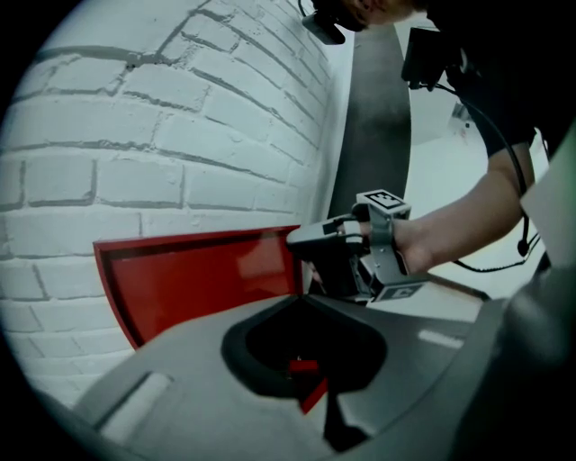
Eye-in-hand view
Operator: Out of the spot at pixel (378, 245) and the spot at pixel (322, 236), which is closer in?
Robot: the spot at pixel (378, 245)
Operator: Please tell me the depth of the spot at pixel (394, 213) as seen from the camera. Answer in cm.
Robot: 15.0 cm
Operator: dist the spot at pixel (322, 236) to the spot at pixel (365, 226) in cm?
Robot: 6.0 cm
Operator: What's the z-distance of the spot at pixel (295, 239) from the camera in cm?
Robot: 18.8 cm
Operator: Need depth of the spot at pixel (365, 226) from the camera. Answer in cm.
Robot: 16.7 cm
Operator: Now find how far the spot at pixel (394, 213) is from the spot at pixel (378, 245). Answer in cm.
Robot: 5.2 cm
